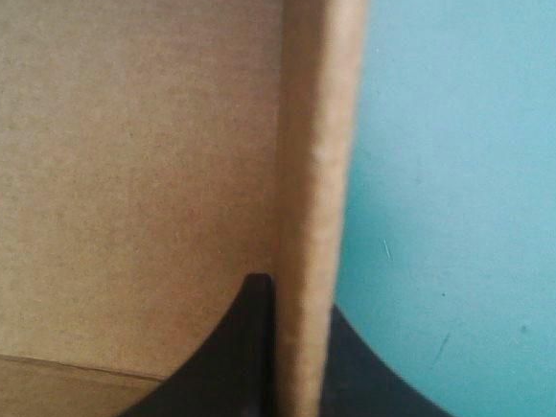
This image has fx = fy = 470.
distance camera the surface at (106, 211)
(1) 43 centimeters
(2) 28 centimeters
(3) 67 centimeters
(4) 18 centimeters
(4) 18 centimeters
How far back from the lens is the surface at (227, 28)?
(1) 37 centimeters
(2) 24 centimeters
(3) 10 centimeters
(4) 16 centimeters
(4) 16 centimeters
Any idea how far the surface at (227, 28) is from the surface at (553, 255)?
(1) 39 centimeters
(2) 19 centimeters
(2) 19 centimeters
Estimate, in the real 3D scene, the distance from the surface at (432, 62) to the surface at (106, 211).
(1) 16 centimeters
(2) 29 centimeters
(1) 16 centimeters
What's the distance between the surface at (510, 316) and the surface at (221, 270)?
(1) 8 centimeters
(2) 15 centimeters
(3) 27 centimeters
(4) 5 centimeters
(2) 15 centimeters
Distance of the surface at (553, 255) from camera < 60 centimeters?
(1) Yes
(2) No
(1) Yes
